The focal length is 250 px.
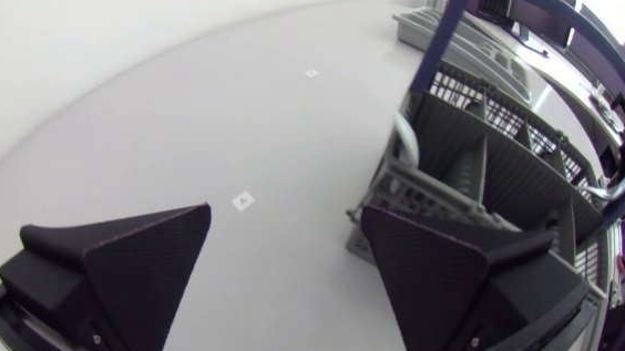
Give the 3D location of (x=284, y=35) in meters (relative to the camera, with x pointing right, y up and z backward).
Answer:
(-0.051, 0.275, -0.439)

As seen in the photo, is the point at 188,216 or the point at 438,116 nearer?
the point at 188,216

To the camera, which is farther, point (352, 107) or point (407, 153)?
point (352, 107)

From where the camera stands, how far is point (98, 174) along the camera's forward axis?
0.216m

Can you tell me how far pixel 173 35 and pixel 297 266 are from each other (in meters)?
0.479

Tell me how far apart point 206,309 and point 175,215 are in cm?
13.0

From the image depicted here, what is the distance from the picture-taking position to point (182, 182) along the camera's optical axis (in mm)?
226

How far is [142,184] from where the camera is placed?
0.716 ft

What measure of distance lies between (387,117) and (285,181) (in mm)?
163

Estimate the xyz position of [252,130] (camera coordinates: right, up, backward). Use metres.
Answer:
(-0.068, 0.051, -0.276)

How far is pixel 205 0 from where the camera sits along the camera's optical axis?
15.17 inches

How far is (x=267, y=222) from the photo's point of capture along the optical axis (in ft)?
0.699

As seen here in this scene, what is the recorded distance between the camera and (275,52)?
0.392m

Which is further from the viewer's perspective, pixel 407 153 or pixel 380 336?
pixel 380 336

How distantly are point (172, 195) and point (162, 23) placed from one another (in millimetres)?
368

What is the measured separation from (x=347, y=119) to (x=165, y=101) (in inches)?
9.86

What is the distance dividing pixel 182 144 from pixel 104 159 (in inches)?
4.33

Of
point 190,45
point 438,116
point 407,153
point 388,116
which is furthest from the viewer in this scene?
point 190,45

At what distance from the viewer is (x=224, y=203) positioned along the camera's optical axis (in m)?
0.219

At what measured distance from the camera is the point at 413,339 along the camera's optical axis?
0.064 metres

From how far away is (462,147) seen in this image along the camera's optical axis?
155 millimetres

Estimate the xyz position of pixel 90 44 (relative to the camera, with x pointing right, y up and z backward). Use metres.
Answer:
(-0.381, 0.220, -0.260)

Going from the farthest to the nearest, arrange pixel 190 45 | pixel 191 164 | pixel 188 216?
pixel 190 45 → pixel 191 164 → pixel 188 216
